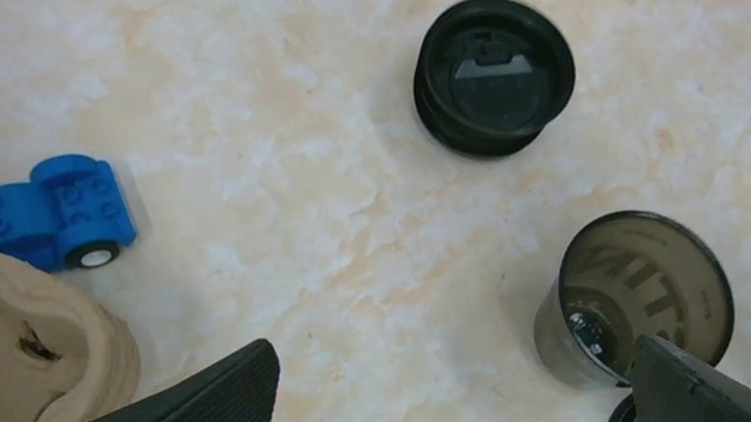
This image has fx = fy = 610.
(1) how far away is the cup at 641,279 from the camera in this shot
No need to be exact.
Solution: 35 cm
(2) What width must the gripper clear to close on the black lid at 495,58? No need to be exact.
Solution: 10 cm
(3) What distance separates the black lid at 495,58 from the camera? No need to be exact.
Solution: 37 cm
